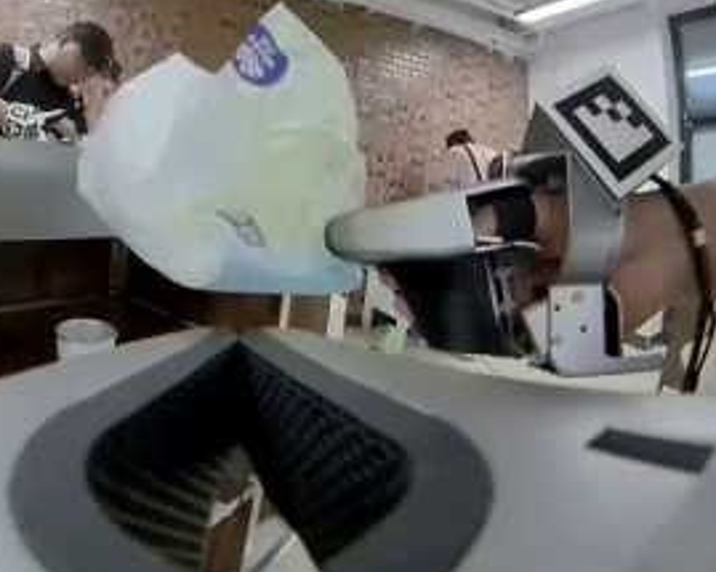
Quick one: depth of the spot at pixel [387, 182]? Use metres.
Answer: 2.974 metres.
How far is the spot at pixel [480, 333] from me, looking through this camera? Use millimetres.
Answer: 227 millimetres.
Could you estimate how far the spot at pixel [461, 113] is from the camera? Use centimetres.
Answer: 326.4 centimetres.
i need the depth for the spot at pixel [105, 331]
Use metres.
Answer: 0.458 metres.
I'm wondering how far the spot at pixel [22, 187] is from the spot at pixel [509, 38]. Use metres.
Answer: 4.017 metres.
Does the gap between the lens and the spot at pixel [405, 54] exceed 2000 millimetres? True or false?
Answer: True.
